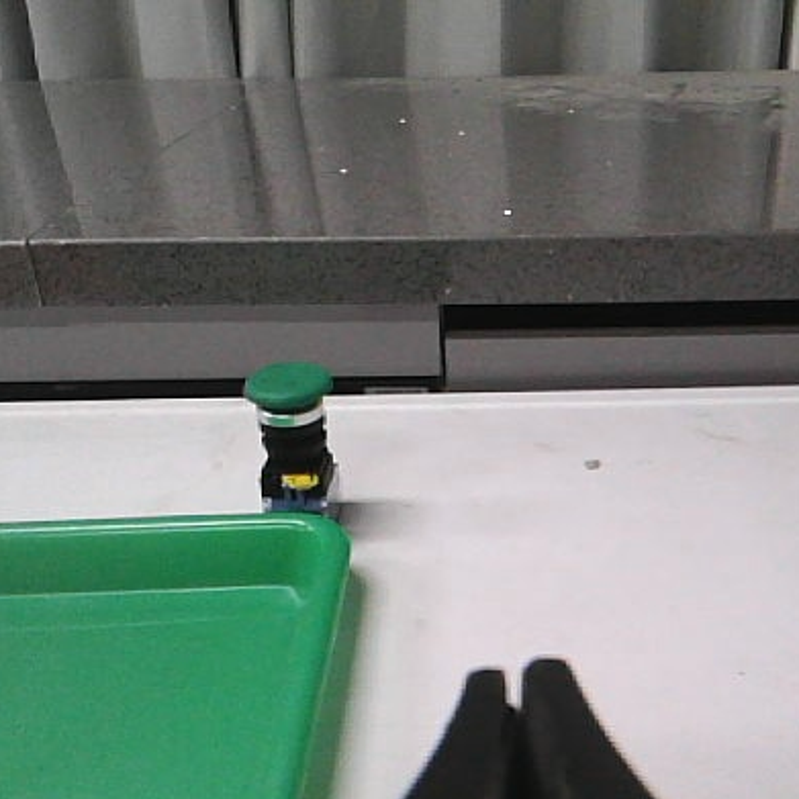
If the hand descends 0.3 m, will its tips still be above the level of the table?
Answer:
No.
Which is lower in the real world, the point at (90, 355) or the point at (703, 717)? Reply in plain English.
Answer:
Of the point at (90, 355) and the point at (703, 717), the point at (703, 717) is lower.
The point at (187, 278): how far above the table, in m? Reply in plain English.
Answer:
The point at (187, 278) is 0.075 m above the table.
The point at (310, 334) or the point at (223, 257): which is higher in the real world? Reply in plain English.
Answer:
The one that's higher is the point at (223, 257).
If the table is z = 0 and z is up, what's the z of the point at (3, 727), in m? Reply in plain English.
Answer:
Measured up from the table, the point at (3, 727) is at 0.000 m.
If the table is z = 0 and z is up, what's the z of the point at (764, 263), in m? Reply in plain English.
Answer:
Measured up from the table, the point at (764, 263) is at 0.078 m.
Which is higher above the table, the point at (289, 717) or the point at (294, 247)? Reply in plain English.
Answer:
Of the point at (289, 717) and the point at (294, 247), the point at (294, 247) is higher.
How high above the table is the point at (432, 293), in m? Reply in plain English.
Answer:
The point at (432, 293) is 0.064 m above the table.
